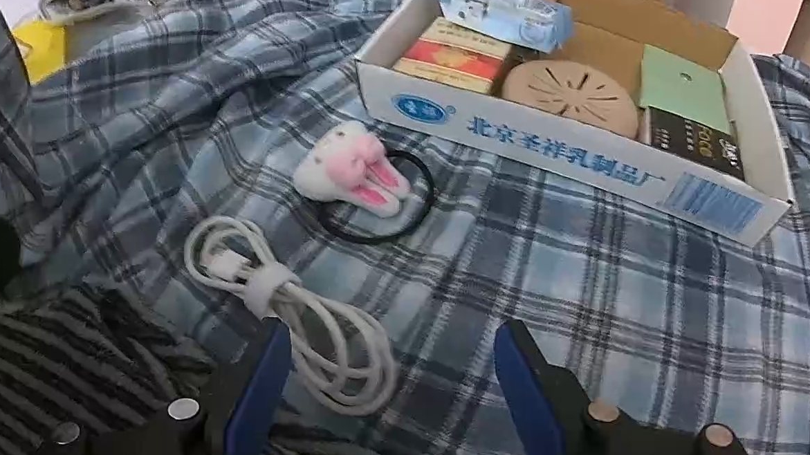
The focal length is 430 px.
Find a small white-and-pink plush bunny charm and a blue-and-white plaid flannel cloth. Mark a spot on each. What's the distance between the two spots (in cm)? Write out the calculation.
Small white-and-pink plush bunny charm: at (348, 165), depth ≈ 18.9 cm
Blue-and-white plaid flannel cloth: at (86, 190), depth ≈ 19.3 cm
Difference across the image ≈ 14.9 cm
Depth difference = 19.3 - 18.9 = 0.4 cm
Straight-line distance = sqrt(difference across the image^2 + depth difference^2) = sqrt(14.9^2 + 0.4^2) = 14.9 cm
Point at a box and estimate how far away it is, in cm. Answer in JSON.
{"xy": [617, 21], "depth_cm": 27.8}
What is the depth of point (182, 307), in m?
0.171
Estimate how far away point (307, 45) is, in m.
0.280
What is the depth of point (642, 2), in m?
0.257
